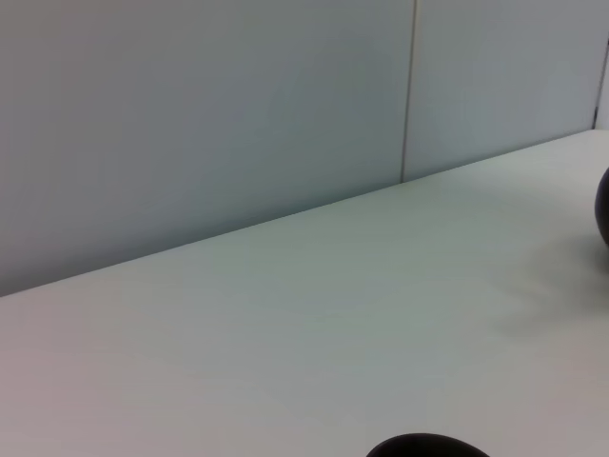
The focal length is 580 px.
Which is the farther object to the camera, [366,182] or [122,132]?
[366,182]

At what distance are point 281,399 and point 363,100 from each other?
1.083 ft

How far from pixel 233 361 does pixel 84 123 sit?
0.192 m

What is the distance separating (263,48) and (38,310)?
249 millimetres

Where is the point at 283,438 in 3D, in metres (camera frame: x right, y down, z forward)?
(-0.006, 0.090, 0.253)

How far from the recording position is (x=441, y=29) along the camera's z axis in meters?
0.568

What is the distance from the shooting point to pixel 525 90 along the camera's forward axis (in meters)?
0.692

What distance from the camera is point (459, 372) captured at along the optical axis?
29.6cm

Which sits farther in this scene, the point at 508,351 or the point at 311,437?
the point at 508,351

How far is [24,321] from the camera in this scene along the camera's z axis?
0.346 metres

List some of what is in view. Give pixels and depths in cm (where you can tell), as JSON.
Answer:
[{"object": "small dark teacup", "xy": [428, 446]}, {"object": "grey panelled wall", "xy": [237, 115], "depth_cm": 45.4}]

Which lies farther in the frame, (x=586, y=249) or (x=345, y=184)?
(x=345, y=184)

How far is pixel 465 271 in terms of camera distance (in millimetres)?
403

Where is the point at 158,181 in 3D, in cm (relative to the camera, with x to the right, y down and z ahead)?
(-10.3, -3.7, 43.0)

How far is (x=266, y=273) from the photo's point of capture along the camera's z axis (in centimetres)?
40.2

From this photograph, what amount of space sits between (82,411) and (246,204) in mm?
247

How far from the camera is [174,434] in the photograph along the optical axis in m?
0.256

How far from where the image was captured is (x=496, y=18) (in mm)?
615
